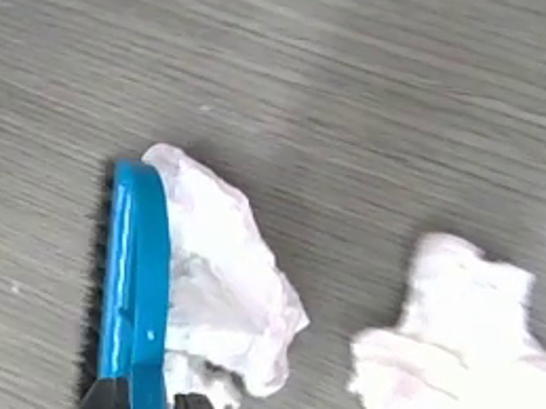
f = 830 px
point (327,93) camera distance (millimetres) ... 251
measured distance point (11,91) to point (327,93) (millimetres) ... 99
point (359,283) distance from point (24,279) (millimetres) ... 108
